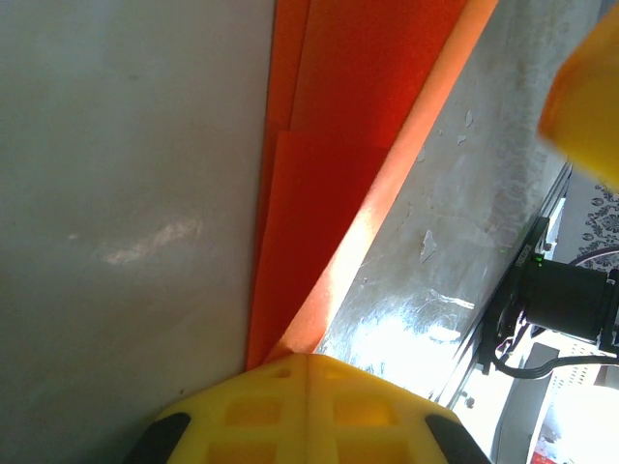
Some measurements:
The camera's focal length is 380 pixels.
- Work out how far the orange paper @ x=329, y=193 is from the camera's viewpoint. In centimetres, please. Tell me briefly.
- Estimated at 7.5 cm.
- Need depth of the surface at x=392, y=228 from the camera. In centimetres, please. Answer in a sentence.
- Its depth is about 12.6 cm.
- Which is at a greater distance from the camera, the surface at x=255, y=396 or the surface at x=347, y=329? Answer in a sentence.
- The surface at x=347, y=329 lies farther out.
